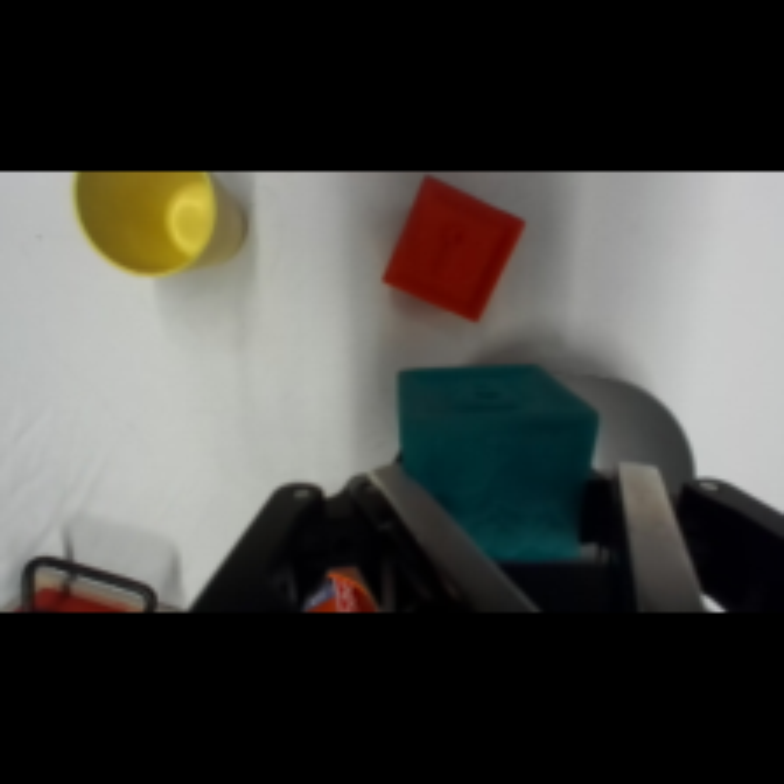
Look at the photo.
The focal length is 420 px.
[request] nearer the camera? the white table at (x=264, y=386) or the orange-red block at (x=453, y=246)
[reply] the orange-red block
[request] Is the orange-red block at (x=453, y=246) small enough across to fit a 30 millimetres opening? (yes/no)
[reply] no
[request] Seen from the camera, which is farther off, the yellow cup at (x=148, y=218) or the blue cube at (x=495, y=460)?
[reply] the yellow cup
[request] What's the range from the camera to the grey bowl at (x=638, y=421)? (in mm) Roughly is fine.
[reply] approximately 301 millimetres
